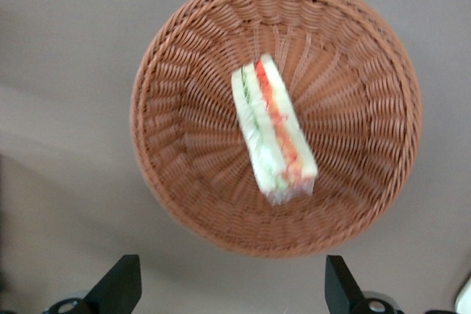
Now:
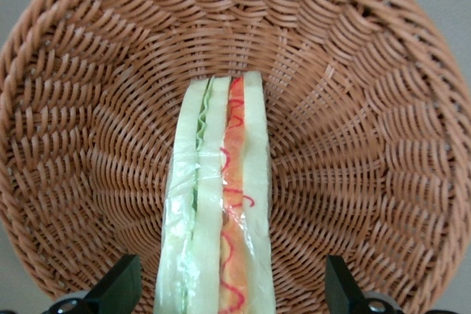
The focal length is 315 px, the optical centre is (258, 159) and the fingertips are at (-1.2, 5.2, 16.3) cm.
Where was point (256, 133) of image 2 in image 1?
[277, 85]
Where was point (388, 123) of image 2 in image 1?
[353, 57]
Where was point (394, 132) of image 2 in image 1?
[358, 61]
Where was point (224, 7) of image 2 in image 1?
[237, 25]
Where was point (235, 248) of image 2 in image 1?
[285, 137]
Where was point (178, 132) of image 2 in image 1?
[235, 99]
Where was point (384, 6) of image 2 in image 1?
out of view
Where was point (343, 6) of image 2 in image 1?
[301, 2]
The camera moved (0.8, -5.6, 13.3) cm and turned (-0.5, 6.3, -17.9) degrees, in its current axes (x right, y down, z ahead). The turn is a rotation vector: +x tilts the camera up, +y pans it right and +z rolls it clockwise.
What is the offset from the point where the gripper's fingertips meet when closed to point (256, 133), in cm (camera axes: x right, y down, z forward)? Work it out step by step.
Match in image 1: (277, 85)
Lens distortion: small
Without the rotation = (277, 85) rotated by (0.5, -6.3, 17.9) degrees = (265, 87)
Disparity in y = 87 - 133 = -46 px
Pixels from centre = 87 - 159 = -72 px
Depth = (focal length × move down - pixels from centre × move ahead) / disparity = (315 × (-5.6) - (-72) × 13.3) / (-46) = (-1764 - (-957.6)) / (-46) = -806.4 / (-46) = 17.5 cm
Right of the camera = (x - centre x) × depth / focal length = (256 - 258) × 17.5 / 315 = -0.1 cm
Down from the camera = (y - centre y) × depth / focal length = (133 - 159) × 17.5 / 315 = -1.4 cm
Offset = (right, down, depth) - fingertips = (-0.1, -1.4, 17.5) - (-1.2, 5.2, 16.3) = (1.1, -6.6, 1.2) cm
Between the fingers? no
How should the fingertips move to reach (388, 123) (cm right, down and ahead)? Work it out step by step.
Match in image 1: (353, 57)
Lens distortion: small
Without the rotation = (353, 57) rotated by (0.5, -6.3, 17.9) degrees = (343, 85)
Disparity in x = 343 - 388 = -45 px
Pixels from centre = 343 - 258 = 85 px
Depth = (focal length × move right - pixels from centre × move ahead) / disparity = (315 × 0.8 - 85 × 13.3) / (-45) = (252 - 1130.5) / (-45) = -878.5 / (-45) = 19.5 cm
Right of the camera = (x - centre x) × depth / focal length = (388 - 258) × 19.5 / 315 = 8.0 cm
Down from the camera = (y - centre y) × depth / focal length = (123 - 159) × 19.5 / 315 = -2.2 cm
Offset = (right, down, depth) - fingertips = (8.0, -2.2, 19.5) - (-1.2, 5.2, 16.3) = (9.2, -7.4, 3.2) cm
Between the fingers? no
